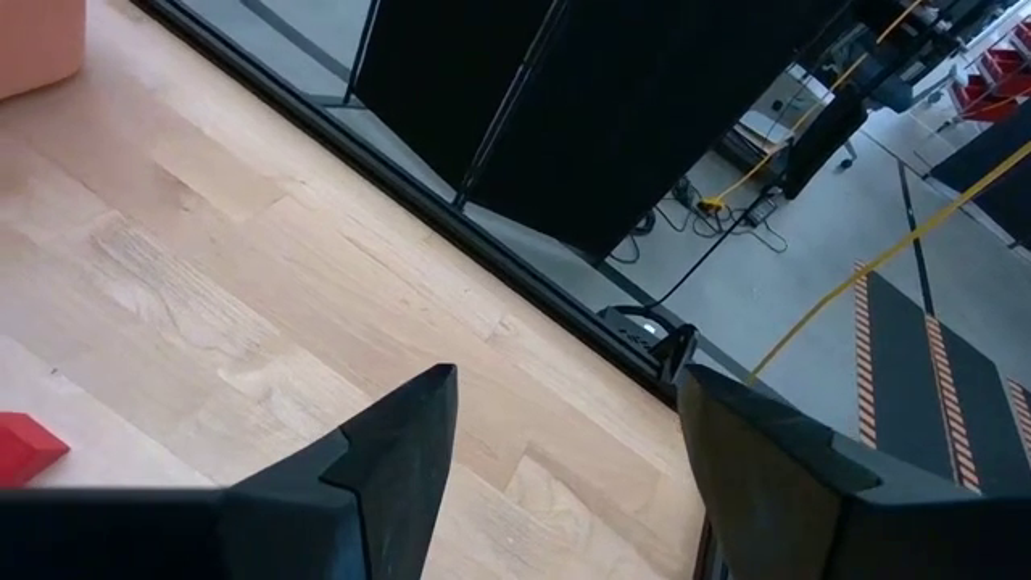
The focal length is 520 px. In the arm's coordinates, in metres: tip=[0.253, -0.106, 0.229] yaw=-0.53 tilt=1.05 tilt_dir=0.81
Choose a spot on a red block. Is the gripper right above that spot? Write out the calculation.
Red block: at (29, 445)
Where the gripper would land: (371, 568)
Gap right in the picture ≈ -0.169 m
Gap up in the picture ≈ 0.035 m
Picture right, in the arm's axes = (cos(yaw), sin(yaw)) = (cos(-0.53), sin(-0.53)) = (0.863, -0.506)
Picture up, in the arm's axes = (-sin(yaw), cos(yaw)) = (0.506, 0.863)
Move = gap right × picture right + gap up × picture up = -0.169 × (0.863, -0.506) + 0.035 × (0.506, 0.863) = (-0.128, 0.116) m
Goal = tip + move = (0.253, -0.106) + (-0.128, 0.116) = (0.125, 0.010) m
Distance to move = √((-0.128)² + 0.116²) = 0.173 m
Lined up (within 0.02 m)? 0.173 ≥ 0.02, so no
